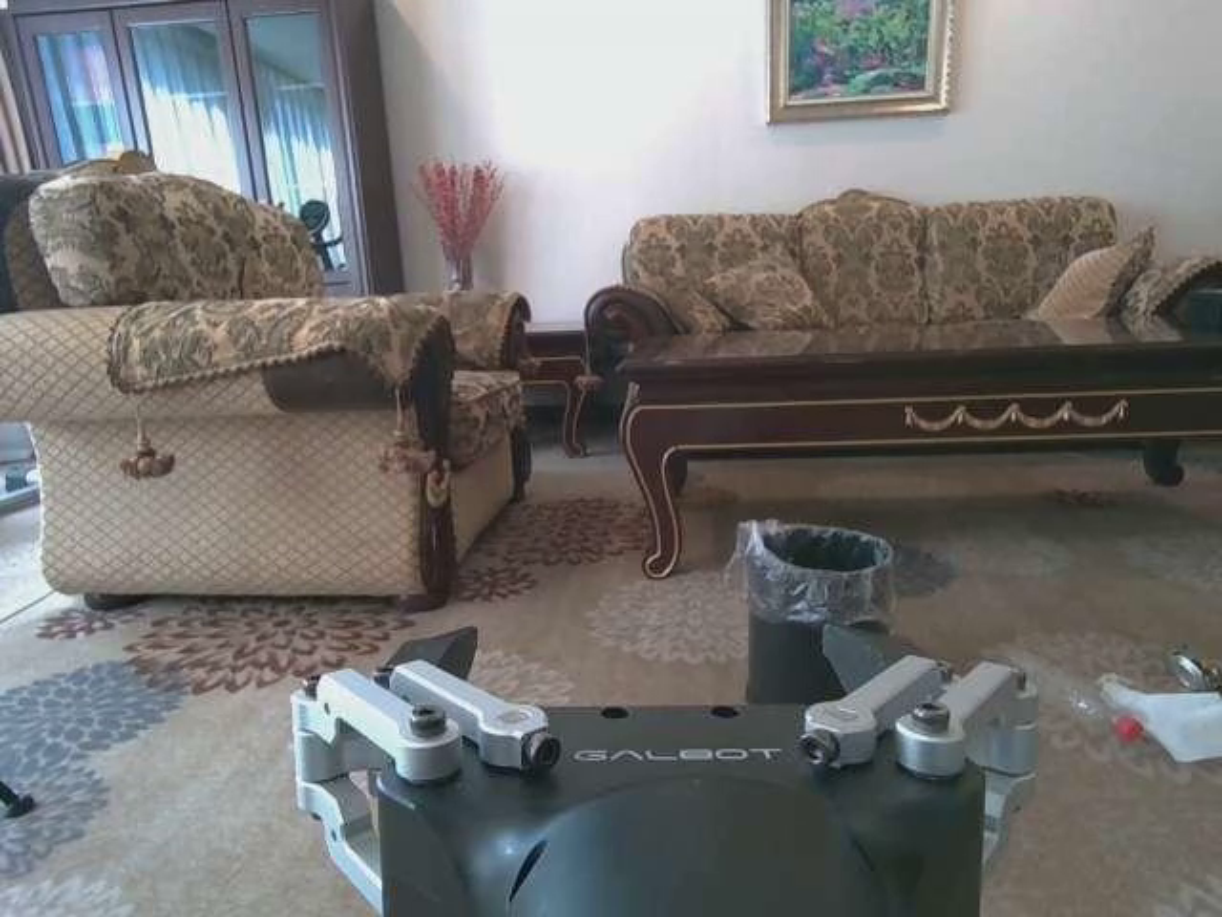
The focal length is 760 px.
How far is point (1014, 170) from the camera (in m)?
3.355
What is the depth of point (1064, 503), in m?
2.164
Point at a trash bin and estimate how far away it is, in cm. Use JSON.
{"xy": [812, 577], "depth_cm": 106.1}
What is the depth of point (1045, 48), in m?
3.228
